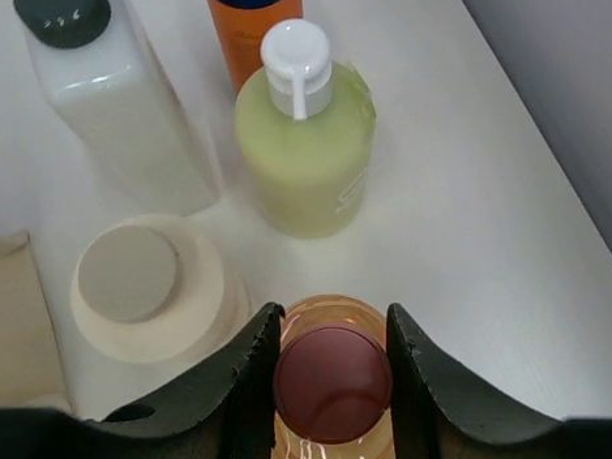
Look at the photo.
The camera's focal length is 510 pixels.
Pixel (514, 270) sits 354 millimetres from the camera.
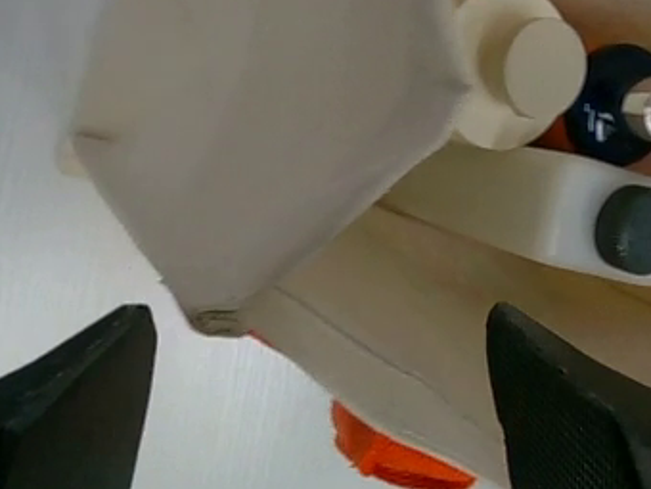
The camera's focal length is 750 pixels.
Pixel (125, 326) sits 128 millimetres from the camera.
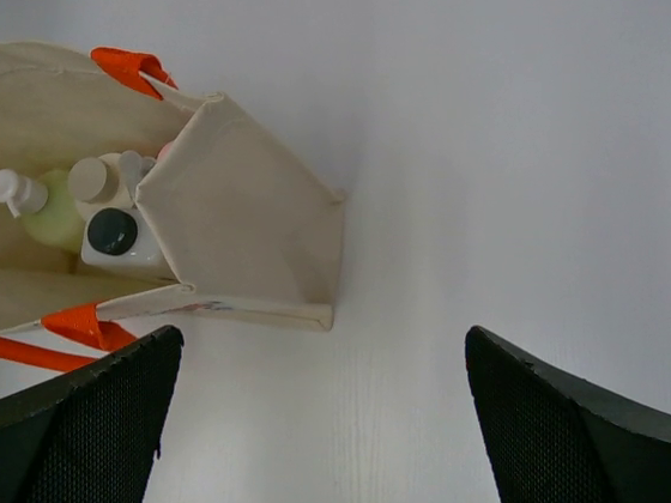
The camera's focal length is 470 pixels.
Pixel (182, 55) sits 598 millimetres from the camera.
